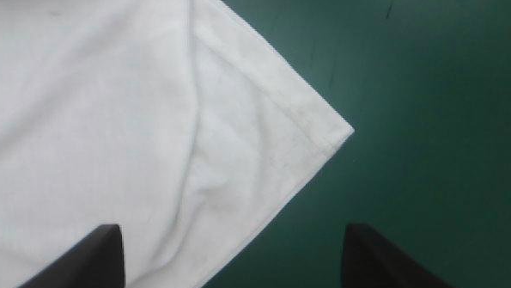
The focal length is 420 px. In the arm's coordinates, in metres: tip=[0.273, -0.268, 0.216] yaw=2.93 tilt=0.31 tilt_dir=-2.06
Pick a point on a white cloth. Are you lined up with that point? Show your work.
White cloth: at (124, 102)
Spot straight below the gripper: (215, 180)
Offset right in the image ≈ -0.051 m
Offset up in the image ≈ 0.048 m
Image right, in the arm's axes = (cos(yaw), sin(yaw)) = (cos(2.93), sin(2.93)) = (-0.978, 0.210)
Image up, in the arm's axes = (-sin(yaw), cos(yaw)) = (-0.210, -0.978)
Move = offset right * image right + offset up * image up = -0.051 * (-0.978, 0.210) + 0.048 * (-0.210, -0.978) = (0.040, -0.058) m
Goal = tip + move = (0.273, -0.268) + (0.040, -0.058) = (0.313, -0.326) m
Length of the move = sqrt(0.040^2 + (-0.058)^2) = 0.070 m
Lined up (within 0.02 m)? 0.070 >= 0.02, so no
